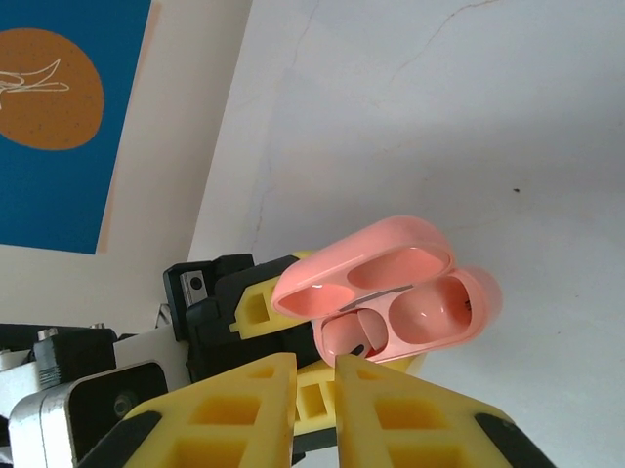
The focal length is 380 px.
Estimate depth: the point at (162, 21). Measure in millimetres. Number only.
596
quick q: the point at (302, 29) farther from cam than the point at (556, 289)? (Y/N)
Y.
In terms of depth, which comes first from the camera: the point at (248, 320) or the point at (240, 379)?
point at (240, 379)
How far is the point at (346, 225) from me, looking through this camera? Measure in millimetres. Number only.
343
